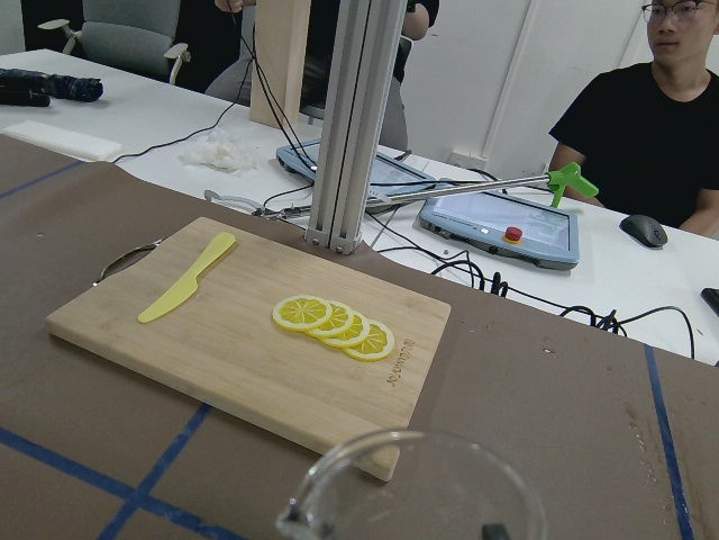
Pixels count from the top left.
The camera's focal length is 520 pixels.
measured depth of the surface at <157, 30>: 239.1cm.
the surface at <582, 465> depth from viewpoint: 45.3cm.
the surface at <652, 417> camera range: 51.6cm.
distance from camera to the surface at <453, 115>: 246.5cm.
depth of the surface at <338, 87>: 55.7cm.
